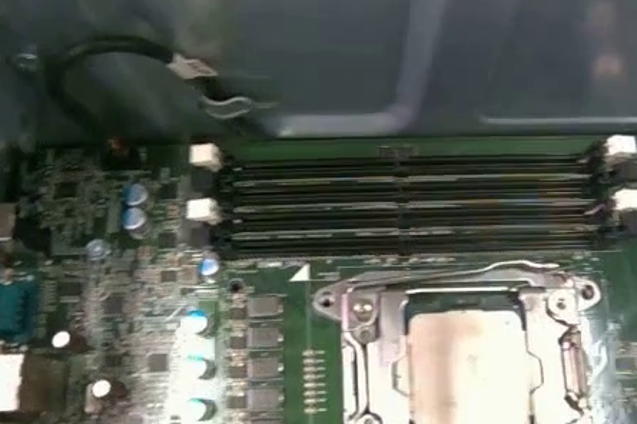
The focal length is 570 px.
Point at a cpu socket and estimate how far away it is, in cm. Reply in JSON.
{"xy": [464, 363], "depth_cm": 19.3}
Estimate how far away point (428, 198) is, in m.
0.211
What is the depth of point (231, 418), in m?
0.194
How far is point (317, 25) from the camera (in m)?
0.161
